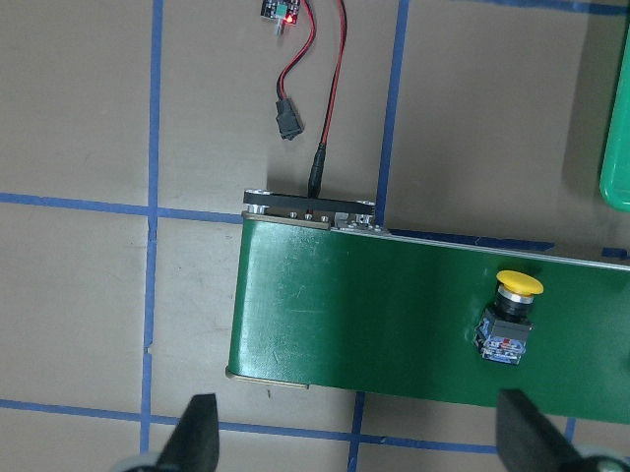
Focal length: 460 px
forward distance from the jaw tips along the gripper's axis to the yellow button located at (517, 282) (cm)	23.5
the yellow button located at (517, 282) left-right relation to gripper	right
